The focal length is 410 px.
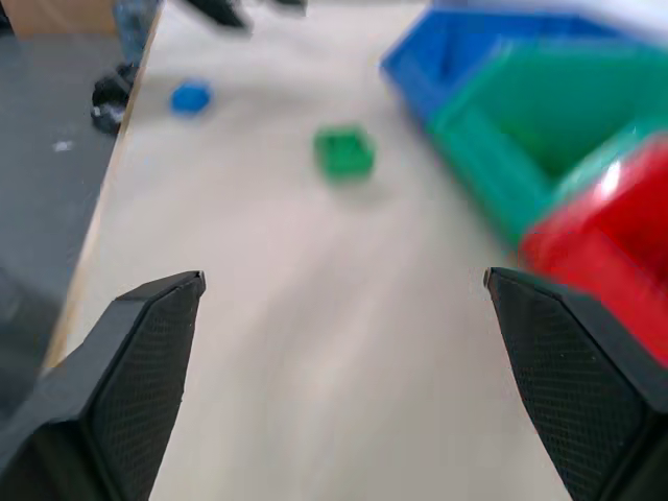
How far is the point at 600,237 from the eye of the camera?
164mm

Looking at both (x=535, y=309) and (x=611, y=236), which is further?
(x=611, y=236)

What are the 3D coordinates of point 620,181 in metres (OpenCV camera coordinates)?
(0.114, -0.027, 0.159)

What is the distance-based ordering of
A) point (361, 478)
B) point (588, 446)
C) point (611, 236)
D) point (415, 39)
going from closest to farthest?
1. point (588, 446)
2. point (361, 478)
3. point (611, 236)
4. point (415, 39)

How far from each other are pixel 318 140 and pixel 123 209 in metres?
0.125

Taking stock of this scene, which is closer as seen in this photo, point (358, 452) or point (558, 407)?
point (558, 407)

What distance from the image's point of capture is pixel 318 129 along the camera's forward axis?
1.066ft

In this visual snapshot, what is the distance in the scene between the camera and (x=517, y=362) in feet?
0.291

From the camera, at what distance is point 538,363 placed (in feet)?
0.261

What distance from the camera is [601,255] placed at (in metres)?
0.159

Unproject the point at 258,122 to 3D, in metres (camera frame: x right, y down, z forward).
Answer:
(-0.057, -0.103, 0.332)

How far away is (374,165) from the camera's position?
0.934 ft

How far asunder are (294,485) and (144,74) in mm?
397

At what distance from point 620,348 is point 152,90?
401 mm

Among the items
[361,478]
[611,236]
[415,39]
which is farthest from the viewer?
[415,39]

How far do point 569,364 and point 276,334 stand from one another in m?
0.125

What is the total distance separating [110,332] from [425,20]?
0.346 metres

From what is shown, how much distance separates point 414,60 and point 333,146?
0.139m

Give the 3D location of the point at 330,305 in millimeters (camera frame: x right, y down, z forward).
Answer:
(1, 25, 189)

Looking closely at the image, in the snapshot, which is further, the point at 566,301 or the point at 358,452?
the point at 358,452

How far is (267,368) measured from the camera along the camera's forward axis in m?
0.164

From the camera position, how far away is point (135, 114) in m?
0.333

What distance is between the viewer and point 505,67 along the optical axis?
0.781 feet
